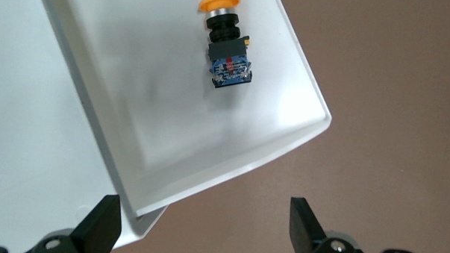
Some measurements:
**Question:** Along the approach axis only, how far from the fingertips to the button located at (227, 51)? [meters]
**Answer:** 0.099

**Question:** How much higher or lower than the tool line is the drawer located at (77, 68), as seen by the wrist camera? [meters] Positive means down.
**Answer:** -0.076

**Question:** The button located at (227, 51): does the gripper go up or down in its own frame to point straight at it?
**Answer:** up

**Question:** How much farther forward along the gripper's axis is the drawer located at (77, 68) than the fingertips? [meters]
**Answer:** 0.076

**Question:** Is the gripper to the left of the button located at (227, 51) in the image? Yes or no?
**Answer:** yes

